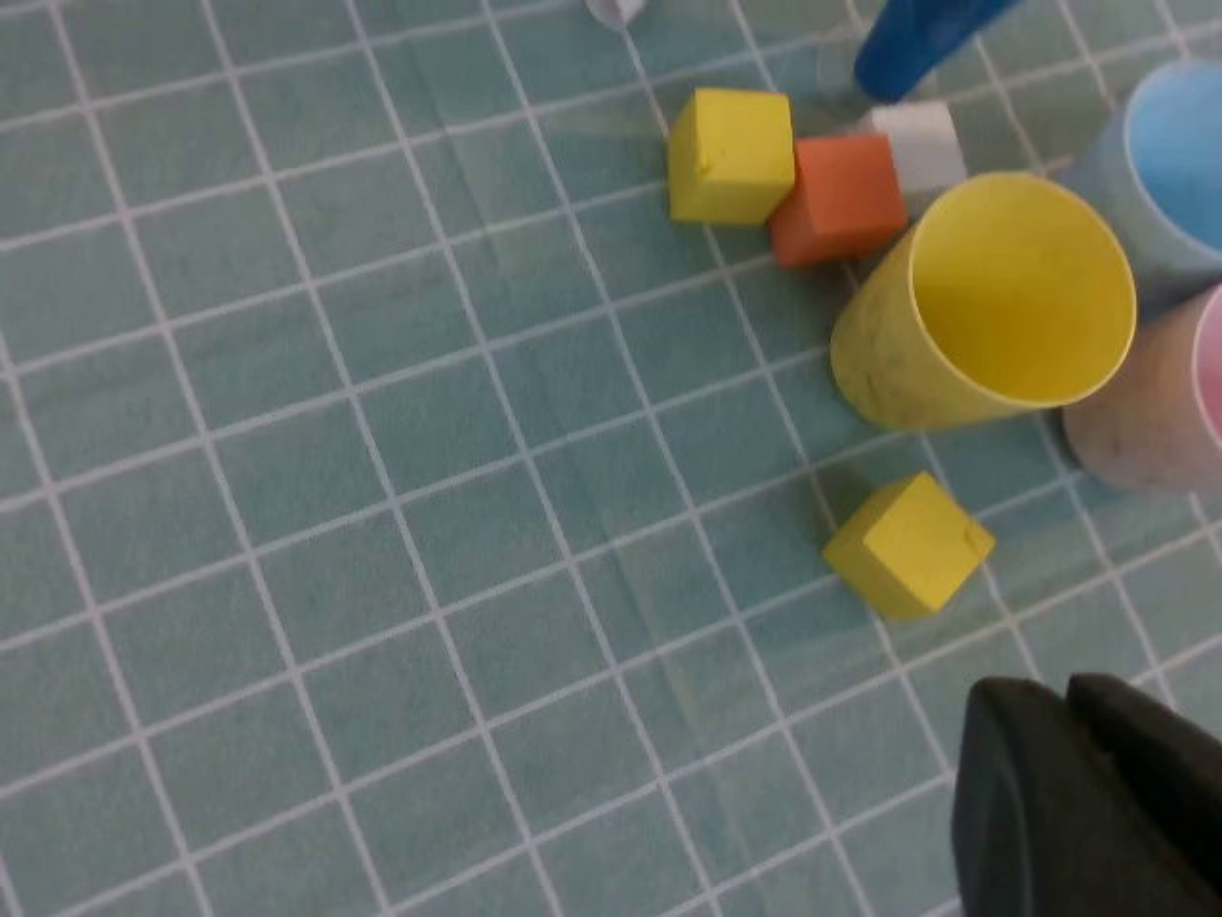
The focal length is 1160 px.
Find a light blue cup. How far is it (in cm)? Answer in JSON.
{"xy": [1121, 172], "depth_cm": 37.7}
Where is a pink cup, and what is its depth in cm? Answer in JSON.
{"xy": [1148, 430], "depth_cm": 39.2}
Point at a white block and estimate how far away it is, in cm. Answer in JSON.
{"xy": [927, 153], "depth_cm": 42.9}
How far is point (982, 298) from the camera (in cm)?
41.7
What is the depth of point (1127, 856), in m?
0.081
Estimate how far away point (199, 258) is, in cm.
39.1
